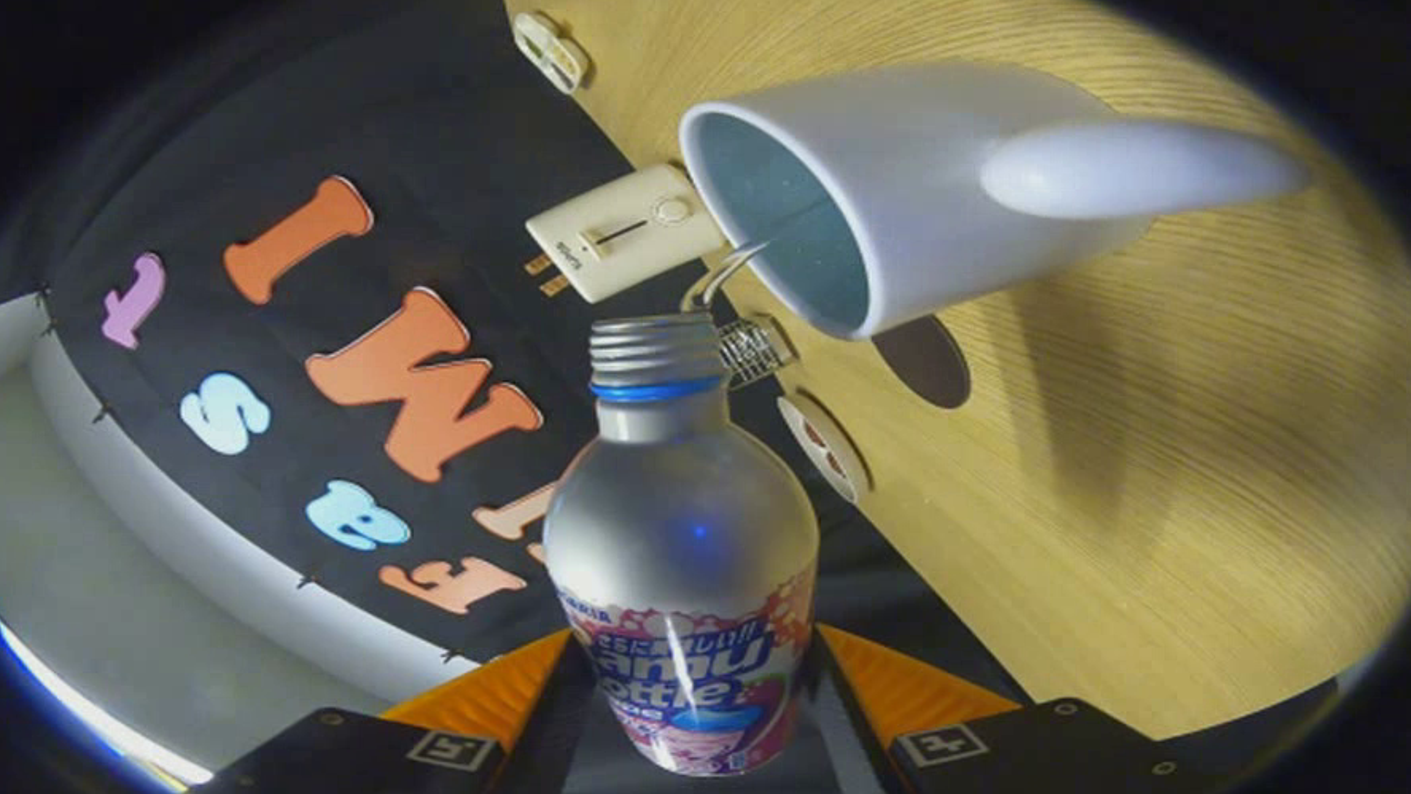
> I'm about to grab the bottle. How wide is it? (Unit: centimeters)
6.3 cm
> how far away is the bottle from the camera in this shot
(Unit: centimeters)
10.4 cm
